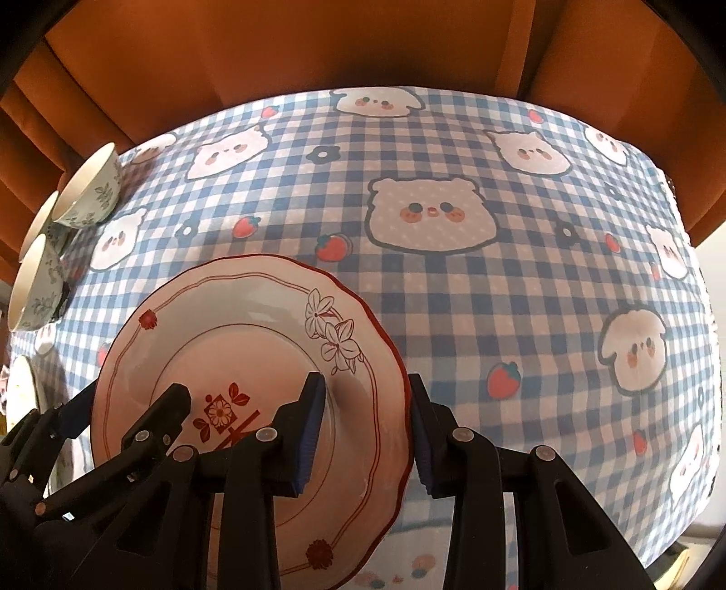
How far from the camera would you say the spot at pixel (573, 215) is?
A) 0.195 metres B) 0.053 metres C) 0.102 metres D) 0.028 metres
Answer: A) 0.195 metres
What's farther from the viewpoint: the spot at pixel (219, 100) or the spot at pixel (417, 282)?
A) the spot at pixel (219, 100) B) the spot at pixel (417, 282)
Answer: A) the spot at pixel (219, 100)
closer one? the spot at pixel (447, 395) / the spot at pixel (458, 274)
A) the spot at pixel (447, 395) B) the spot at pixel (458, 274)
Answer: A) the spot at pixel (447, 395)
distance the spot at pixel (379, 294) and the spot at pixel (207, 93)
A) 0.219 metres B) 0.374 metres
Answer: B) 0.374 metres
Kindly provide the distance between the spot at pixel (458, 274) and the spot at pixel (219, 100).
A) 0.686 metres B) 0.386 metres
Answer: B) 0.386 metres
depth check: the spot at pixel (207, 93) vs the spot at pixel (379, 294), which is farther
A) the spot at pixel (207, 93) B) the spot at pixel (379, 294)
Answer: A) the spot at pixel (207, 93)
